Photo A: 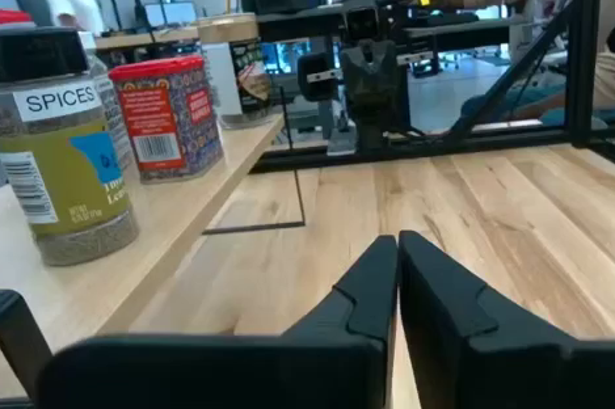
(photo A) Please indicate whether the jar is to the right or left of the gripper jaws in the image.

Left

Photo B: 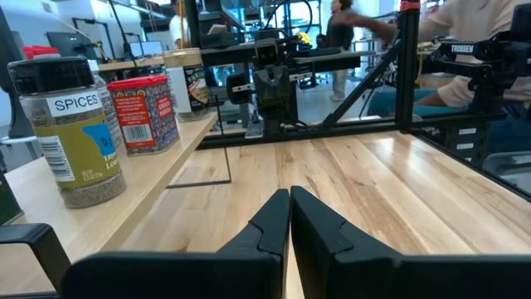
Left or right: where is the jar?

Left

